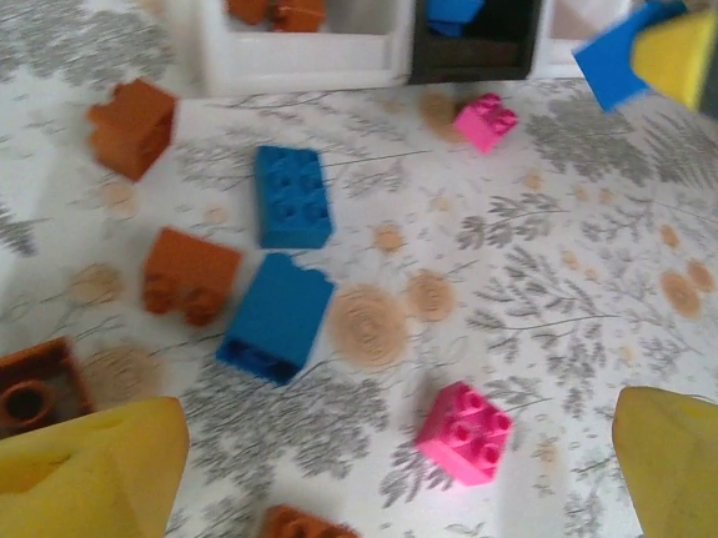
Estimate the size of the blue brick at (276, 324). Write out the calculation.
Actual size ~ 4.7 cm
Opposite edges: (253, 374), (302, 269)
Apparent size = sqrt((302 - 253)**2 + (374 - 269)**2) = 116 px
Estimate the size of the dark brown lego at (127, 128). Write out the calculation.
Actual size ~ 4.1 cm
Opposite edges: (106, 166), (152, 85)
Apparent size = sqrt((152 - 106)**2 + (166 - 85)**2) = 93 px
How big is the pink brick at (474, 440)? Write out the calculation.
Actual size ~ 3.5 cm
Opposite edges: (432, 409), (500, 459)
Apparent size = sqrt((500 - 432)**2 + (459 - 409)**2) = 84 px
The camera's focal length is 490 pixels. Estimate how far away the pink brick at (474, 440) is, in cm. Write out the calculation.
Distance from the camera = focal length * actual size / apparent size = 490 * 3.5 / 84 = 20.4 cm
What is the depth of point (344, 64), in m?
0.265
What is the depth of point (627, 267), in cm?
34.8
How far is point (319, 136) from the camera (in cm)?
28.1
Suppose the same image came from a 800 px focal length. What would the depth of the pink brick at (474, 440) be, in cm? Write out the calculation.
Distance from the camera = focal length * actual size / apparent size = 800 * 3.5 / 84 = 33.3 cm
